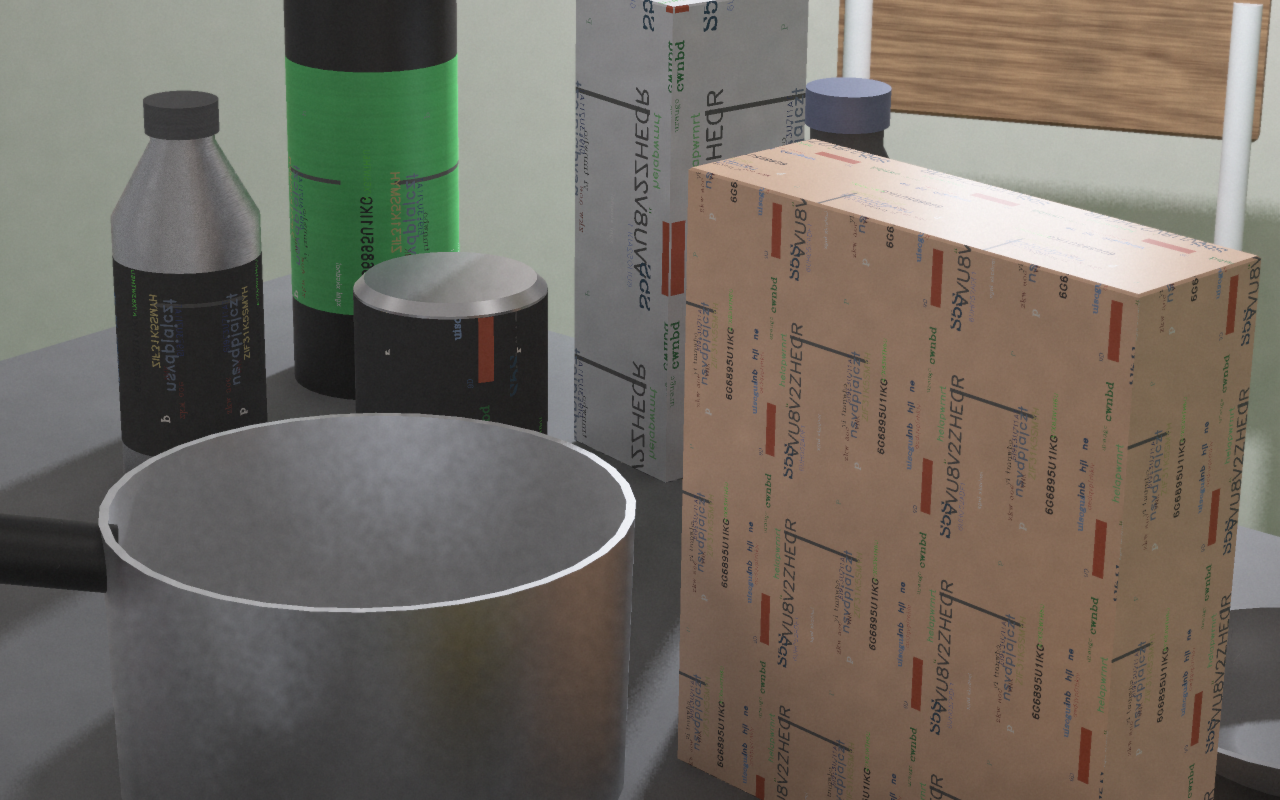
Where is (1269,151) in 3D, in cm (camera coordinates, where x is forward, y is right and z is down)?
(330.6, 72.5, -28.6)

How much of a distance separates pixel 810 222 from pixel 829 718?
0.520ft

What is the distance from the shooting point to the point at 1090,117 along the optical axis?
2.82 metres

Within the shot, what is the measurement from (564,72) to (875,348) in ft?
8.91

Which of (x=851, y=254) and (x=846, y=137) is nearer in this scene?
(x=851, y=254)

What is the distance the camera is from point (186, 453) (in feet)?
3.15

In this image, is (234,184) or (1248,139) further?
(1248,139)

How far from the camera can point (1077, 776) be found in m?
0.82

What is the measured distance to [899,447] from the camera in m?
0.85

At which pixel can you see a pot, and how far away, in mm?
(358, 673), 840 mm

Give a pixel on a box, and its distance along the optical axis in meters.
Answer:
[953, 487], 0.835 meters

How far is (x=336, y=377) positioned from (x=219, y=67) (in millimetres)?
2449

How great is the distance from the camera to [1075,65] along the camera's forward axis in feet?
9.23

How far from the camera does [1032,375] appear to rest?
0.80 meters

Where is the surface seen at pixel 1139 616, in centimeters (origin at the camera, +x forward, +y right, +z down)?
(80.9, 14.1, 6.1)

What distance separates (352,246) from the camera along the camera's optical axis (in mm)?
1262

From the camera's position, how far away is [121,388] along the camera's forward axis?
1.18m

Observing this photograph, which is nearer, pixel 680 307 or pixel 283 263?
pixel 680 307

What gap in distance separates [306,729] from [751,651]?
5.96 inches
